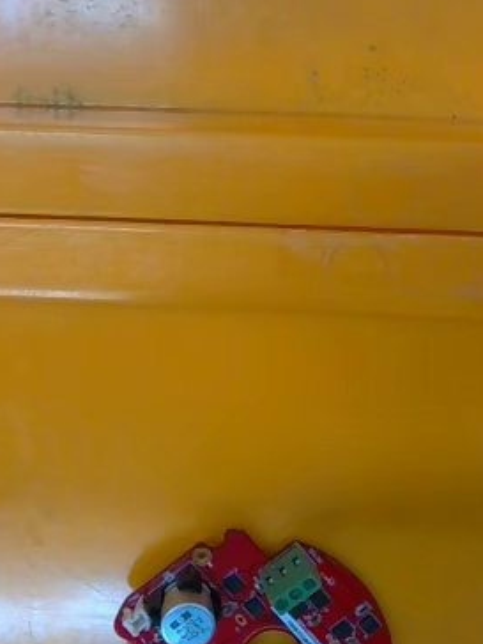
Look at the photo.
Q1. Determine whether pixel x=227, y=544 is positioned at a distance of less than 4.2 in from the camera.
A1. no

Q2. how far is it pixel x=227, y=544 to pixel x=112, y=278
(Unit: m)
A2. 0.112 m

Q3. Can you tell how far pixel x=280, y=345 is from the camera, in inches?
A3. 7.8 in

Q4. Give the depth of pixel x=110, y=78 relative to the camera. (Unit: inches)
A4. 7.1 in

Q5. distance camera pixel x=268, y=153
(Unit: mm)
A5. 121 mm

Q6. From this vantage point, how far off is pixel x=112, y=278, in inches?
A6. 5.0 in

